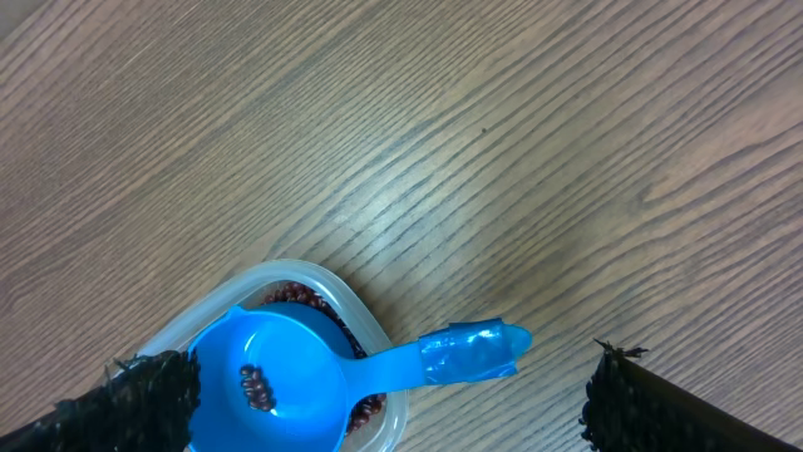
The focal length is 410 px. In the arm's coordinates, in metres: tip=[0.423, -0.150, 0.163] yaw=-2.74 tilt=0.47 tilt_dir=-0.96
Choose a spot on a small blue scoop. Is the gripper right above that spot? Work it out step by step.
Small blue scoop: pixel (282, 338)
Going straight down, the gripper lands at: (426, 286)
Offset right in the picture ≈ -0.082 m
Offset up in the picture ≈ -0.027 m
Picture right, in the arm's axes = (cos(yaw), sin(yaw)) = (cos(-2.74), sin(-2.74)) = (-0.920, -0.391)
Picture up, in the arm's axes = (-sin(yaw), cos(yaw)) = (0.391, -0.920)
Move = offset right * picture right + offset up * picture up = -0.082 * (-0.920, -0.391) + (-0.027) * (0.391, -0.920) = (0.065, 0.057) m
Target = tip + move = (0.423, -0.150) + (0.065, 0.057) = (0.488, -0.093) m
Length of the move = sqrt(0.065^2 + 0.057^2) = 0.086 m
Lined up (within 0.02 m)? 0.086 >= 0.02, so no
